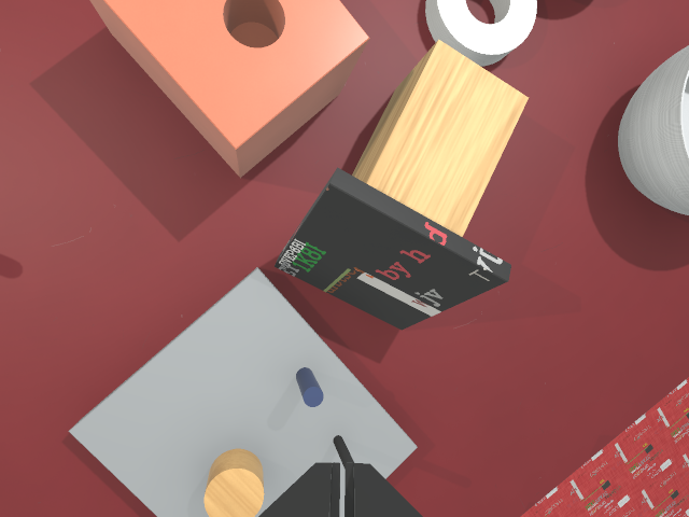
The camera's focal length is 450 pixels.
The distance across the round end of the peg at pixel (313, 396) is 1.1cm.
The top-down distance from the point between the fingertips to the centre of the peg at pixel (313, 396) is 2.5cm.
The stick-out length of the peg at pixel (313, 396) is 4.0cm.
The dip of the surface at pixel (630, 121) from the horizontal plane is 70°.
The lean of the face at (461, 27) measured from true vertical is 90°.
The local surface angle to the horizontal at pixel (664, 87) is 87°.
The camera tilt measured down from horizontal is 78°.
